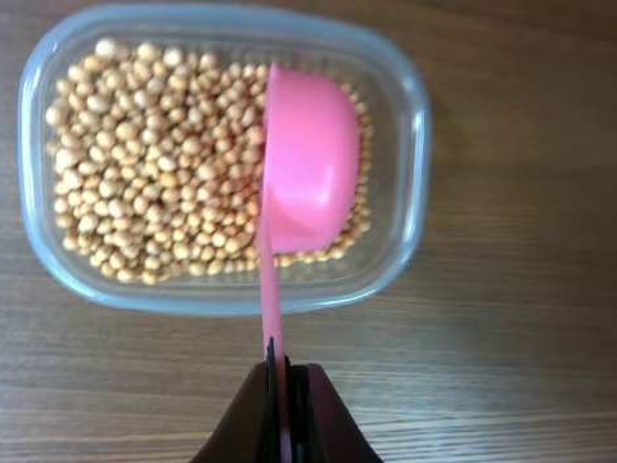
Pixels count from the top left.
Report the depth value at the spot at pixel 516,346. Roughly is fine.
approx. 287 millimetres

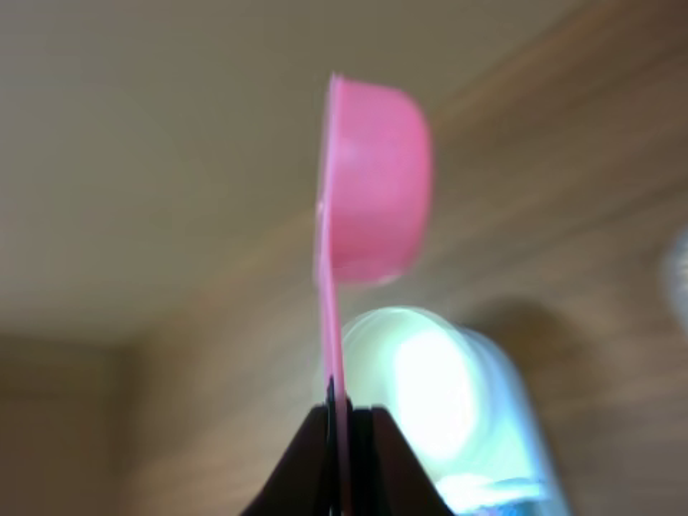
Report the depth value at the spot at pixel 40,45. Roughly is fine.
approx. 418 millimetres

